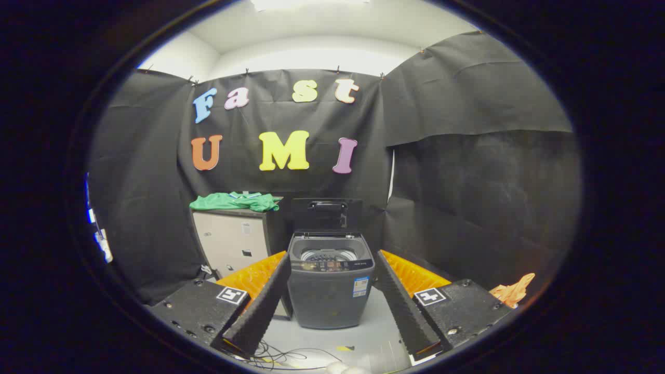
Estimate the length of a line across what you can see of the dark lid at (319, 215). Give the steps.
Real span ≈ 34.8 cm
Edge pixels: (293, 215), (360, 215)
Apparent span = 360 − 293 = 67 px
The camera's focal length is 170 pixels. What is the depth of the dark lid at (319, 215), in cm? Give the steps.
Distance = focal length × real span ÷ apparent span = 170 × 34.8 ÷ 67 = 88.3 cm
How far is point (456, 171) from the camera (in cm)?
65.9
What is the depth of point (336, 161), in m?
1.20
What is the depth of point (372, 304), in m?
0.69
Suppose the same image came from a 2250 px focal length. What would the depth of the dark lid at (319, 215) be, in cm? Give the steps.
Distance = focal length × real span ÷ apparent span = 2250 × 34.8 ÷ 67 = 1168.7 cm
